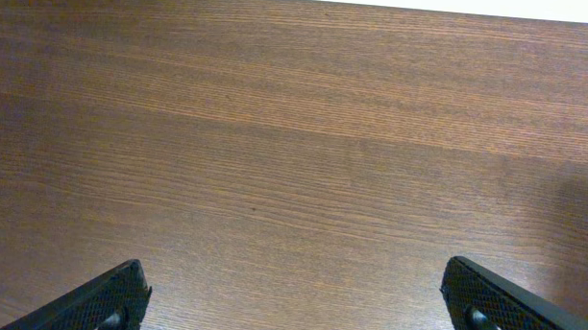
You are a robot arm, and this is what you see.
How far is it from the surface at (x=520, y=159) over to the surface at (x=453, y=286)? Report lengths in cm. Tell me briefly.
They're about 29.7 centimetres apart.
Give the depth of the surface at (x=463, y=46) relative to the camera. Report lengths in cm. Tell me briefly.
It's 33.3 centimetres away.
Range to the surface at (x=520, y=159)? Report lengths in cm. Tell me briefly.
It's roughly 31.6 centimetres from the lens.
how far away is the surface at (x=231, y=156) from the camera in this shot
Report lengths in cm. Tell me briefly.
About 34.8 centimetres from the camera.
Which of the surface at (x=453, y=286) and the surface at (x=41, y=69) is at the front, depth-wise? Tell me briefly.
Going with the surface at (x=453, y=286).
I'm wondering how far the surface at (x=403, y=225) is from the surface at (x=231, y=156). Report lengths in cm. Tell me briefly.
That's roughly 19.9 centimetres.
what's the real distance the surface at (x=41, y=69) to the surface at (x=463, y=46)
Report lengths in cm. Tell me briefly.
Just about 49.5 centimetres.
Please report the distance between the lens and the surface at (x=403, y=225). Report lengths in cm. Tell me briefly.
About 32.3 centimetres from the camera.
